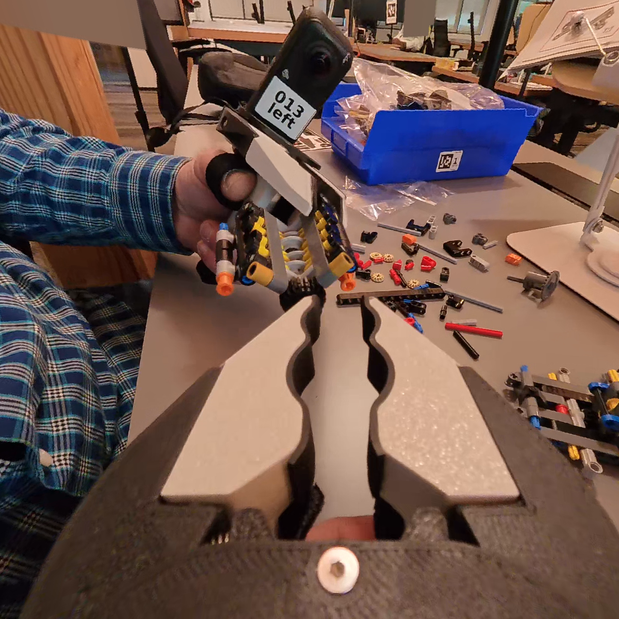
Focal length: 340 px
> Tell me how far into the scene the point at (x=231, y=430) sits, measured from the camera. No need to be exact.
3 inches
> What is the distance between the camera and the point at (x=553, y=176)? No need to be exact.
23 inches
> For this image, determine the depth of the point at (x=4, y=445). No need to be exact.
6 inches
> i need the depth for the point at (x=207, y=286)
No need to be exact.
13 inches
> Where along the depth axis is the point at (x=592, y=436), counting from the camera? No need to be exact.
8 inches
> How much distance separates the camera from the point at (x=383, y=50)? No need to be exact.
158 inches
